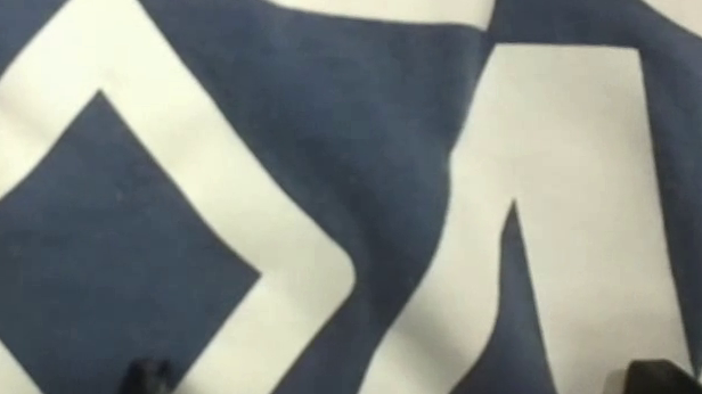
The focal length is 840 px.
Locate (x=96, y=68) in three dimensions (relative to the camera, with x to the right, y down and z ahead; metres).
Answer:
(-0.047, -0.024, 0.152)

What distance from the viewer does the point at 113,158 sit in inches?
6.01

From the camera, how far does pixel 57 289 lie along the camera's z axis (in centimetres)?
15.1

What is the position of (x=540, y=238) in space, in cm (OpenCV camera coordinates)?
(3.5, 0.8, 16.4)

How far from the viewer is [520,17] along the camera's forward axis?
162mm

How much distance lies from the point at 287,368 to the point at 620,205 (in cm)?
6.9

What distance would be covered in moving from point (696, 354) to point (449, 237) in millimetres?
52

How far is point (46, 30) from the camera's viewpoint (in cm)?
15.0

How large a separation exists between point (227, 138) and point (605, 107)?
7.0 centimetres

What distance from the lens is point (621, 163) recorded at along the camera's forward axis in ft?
0.545

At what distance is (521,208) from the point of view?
0.537 ft

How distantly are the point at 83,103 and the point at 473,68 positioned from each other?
0.072 metres

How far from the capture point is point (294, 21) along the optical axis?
15.6 centimetres

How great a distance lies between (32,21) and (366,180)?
0.068 metres

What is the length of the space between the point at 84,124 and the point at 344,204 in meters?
0.051

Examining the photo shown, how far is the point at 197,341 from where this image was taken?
15.6 cm

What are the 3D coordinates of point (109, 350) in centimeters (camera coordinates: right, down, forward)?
(-4.6, 2.9, 15.3)

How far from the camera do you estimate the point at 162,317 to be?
15.4 cm
